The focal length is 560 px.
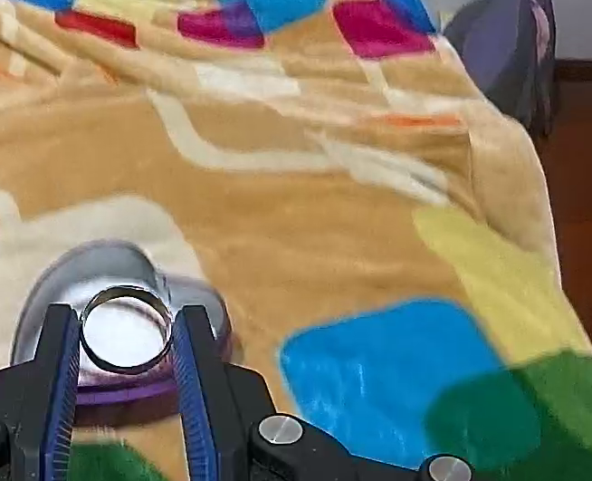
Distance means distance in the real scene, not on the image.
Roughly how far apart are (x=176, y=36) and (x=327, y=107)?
0.833 ft

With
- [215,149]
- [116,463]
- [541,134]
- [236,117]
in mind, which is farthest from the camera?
[541,134]

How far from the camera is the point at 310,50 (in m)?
0.668

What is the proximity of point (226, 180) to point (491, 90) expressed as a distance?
43.43 inches

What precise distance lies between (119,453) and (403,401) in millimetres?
126

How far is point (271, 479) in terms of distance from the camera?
78 millimetres

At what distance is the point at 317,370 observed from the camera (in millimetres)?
262

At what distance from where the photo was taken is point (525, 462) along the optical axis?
225 mm

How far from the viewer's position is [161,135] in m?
0.376

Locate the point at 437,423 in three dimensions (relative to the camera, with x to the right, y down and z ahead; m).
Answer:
(0.068, 0.080, 0.238)

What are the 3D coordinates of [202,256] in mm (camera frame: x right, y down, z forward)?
(-53, 9, 315)

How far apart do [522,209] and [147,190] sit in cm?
33.4

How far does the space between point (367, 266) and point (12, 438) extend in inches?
9.59

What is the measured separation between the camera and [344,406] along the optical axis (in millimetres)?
245

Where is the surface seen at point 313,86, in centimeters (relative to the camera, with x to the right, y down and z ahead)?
(2.4, -16.8, 60.9)

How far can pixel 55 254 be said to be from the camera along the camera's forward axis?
31.7 centimetres

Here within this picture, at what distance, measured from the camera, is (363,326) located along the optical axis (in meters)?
0.280

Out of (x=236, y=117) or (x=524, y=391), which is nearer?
(x=524, y=391)

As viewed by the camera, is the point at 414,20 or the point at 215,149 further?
the point at 414,20

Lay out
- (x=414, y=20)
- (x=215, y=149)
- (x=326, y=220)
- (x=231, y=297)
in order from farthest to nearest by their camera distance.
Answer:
(x=414, y=20), (x=215, y=149), (x=326, y=220), (x=231, y=297)

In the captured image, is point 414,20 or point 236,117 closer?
point 236,117

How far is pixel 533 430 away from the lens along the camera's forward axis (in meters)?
0.237

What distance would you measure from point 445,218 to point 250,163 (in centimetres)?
13.5
